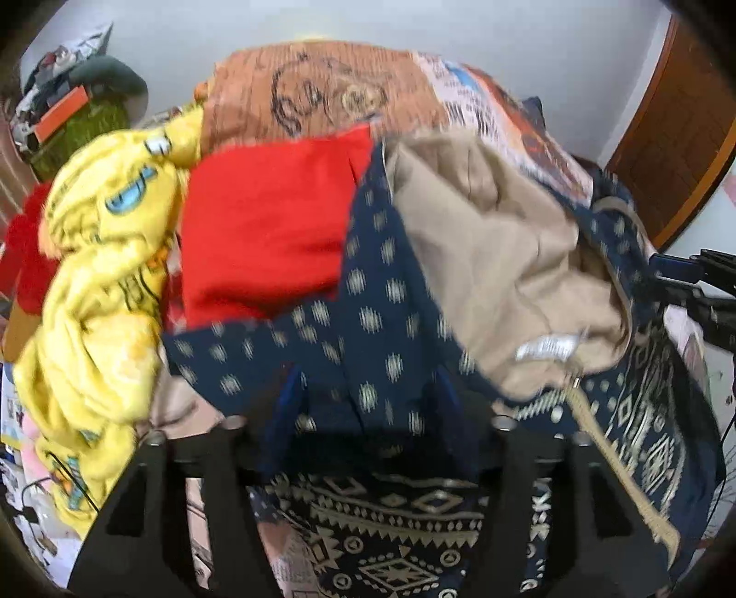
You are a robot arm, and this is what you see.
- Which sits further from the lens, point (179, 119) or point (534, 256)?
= point (179, 119)
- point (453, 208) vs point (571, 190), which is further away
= point (571, 190)
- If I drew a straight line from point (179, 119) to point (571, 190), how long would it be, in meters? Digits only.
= 0.644
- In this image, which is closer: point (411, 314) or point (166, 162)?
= point (411, 314)
